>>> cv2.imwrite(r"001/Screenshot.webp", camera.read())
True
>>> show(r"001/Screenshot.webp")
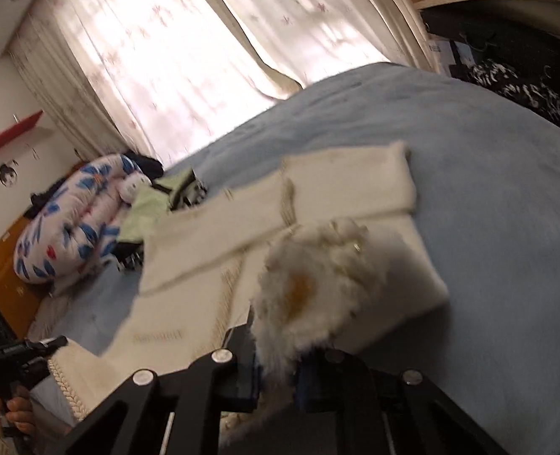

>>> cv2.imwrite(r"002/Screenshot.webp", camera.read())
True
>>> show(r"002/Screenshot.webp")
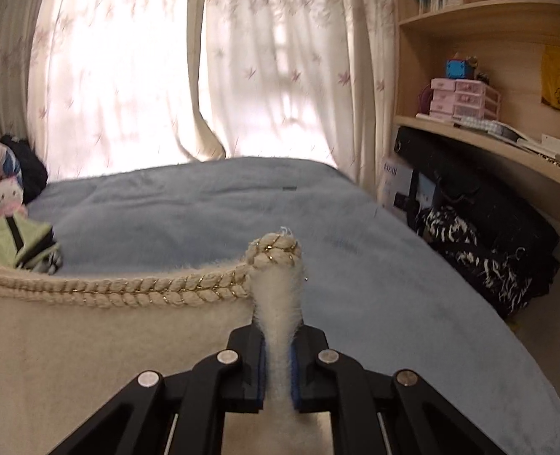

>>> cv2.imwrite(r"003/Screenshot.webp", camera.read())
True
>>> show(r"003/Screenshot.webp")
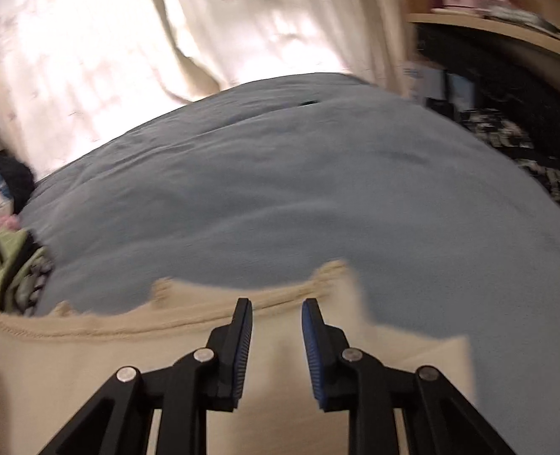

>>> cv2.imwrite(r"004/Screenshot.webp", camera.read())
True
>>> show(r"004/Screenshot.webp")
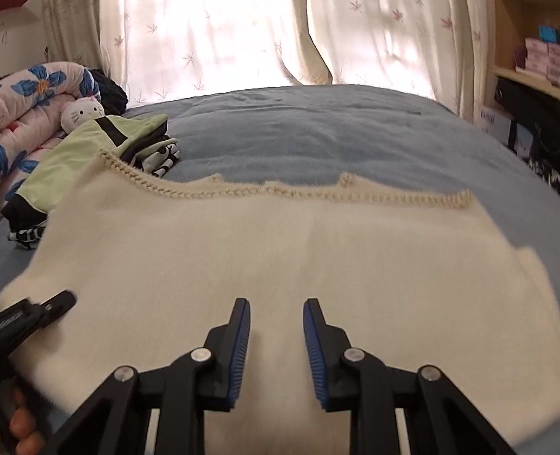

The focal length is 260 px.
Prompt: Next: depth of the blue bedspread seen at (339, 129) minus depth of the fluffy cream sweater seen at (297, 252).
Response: 11.7 in.

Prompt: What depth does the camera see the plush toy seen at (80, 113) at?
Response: 22.5 in.

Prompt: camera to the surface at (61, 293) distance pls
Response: 6.2 in.

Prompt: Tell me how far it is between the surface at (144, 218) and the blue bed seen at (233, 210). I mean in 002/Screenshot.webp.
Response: 9.0 in.

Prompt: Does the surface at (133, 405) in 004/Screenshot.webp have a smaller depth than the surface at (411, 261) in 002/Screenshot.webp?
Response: Yes.

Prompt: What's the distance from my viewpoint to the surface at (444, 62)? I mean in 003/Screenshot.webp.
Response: 22.0 in.

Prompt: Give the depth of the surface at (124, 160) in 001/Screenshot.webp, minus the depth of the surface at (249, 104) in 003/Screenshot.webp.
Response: 17.4 in.

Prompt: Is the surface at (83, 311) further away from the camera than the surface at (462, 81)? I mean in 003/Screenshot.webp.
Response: No.

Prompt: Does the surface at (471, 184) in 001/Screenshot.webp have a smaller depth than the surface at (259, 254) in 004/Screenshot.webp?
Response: No.

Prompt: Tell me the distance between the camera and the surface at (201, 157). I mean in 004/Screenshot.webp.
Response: 17.3 in.

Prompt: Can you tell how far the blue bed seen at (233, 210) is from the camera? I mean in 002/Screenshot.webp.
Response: 24.7 in.

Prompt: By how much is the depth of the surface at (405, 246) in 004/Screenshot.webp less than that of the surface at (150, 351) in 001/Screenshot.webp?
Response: 4.2 in.

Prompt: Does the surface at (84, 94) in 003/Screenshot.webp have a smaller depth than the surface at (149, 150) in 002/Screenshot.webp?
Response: Yes.

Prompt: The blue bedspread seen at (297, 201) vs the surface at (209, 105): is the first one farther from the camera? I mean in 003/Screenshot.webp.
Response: No.

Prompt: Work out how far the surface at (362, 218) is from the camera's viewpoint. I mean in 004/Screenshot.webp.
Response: 9.4 in.

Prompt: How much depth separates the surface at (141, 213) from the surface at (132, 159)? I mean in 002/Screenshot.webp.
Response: 17.0 in.

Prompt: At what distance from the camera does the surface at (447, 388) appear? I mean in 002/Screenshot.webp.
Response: 8.4 in.

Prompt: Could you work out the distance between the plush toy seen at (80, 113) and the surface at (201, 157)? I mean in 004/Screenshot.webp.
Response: 21.9 in.

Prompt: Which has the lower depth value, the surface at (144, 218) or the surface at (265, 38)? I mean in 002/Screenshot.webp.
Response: The surface at (144, 218).

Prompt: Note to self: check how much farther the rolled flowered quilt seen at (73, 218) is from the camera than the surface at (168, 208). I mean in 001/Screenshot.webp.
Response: 5.1 in.

